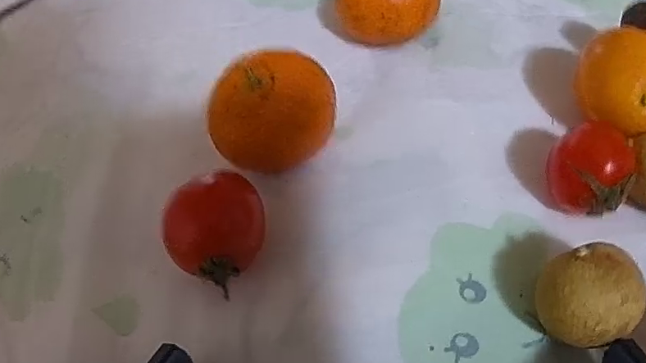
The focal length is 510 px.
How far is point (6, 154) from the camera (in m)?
0.163
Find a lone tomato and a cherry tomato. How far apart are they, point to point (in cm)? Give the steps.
Lone tomato: at (213, 224), depth ≈ 11.8 cm
Cherry tomato: at (592, 166), depth ≈ 12.8 cm
Offset across the image ≈ 9.8 cm
Depth offset = 12.8 - 11.8 = 1.0 cm
Straight-line distance = √(offset across the image² + depth offset²) = √(9.8² + 1.0²) = 9.9 cm
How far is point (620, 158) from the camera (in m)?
0.128
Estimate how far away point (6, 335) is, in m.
0.118
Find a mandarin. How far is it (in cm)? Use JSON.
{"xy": [270, 111], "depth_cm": 13.4}
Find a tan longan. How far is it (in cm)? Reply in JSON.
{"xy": [590, 295], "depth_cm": 10.7}
